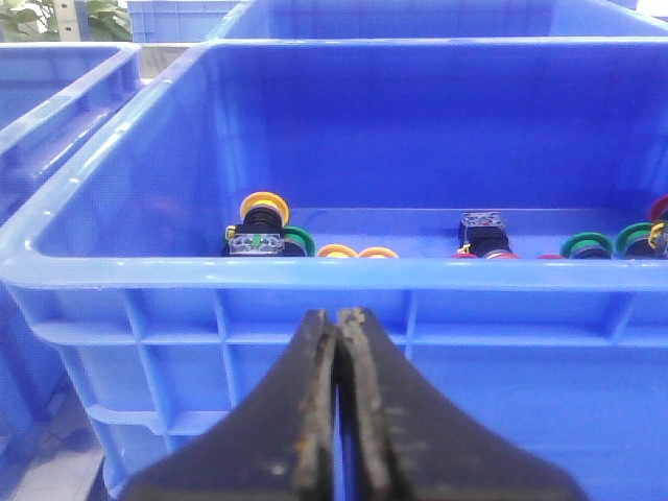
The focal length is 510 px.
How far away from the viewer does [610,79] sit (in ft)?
1.447

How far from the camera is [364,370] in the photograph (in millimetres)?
89

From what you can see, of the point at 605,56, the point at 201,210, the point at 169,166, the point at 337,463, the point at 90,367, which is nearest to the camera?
the point at 337,463

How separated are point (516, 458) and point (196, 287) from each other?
0.123m

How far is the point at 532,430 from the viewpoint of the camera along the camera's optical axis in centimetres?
21.7

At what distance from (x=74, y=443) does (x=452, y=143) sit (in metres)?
0.368

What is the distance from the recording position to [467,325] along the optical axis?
0.184 meters

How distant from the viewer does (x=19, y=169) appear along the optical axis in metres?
0.269

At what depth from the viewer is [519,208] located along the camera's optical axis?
19.92 inches

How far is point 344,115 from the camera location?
0.456 meters

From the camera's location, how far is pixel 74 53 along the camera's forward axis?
0.432 metres

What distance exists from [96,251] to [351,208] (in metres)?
0.304

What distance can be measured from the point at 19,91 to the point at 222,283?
15.46 inches

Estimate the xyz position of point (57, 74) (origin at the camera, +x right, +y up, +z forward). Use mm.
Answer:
(-235, 131, 441)

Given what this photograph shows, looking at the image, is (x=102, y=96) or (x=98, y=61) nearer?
(x=102, y=96)

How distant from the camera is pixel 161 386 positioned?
0.659ft

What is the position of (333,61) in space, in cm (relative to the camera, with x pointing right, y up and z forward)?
(-0.1, 14.1, 43.1)

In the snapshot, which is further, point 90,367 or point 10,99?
point 10,99

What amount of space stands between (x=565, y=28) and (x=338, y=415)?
2.336 ft

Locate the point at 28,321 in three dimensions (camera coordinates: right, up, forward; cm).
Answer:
(-10.8, -3.3, 18.4)

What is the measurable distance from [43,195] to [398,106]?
0.313m

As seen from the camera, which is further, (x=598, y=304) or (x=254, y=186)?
(x=254, y=186)

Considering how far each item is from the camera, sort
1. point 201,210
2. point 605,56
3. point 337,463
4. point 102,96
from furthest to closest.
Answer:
point 605,56
point 201,210
point 102,96
point 337,463
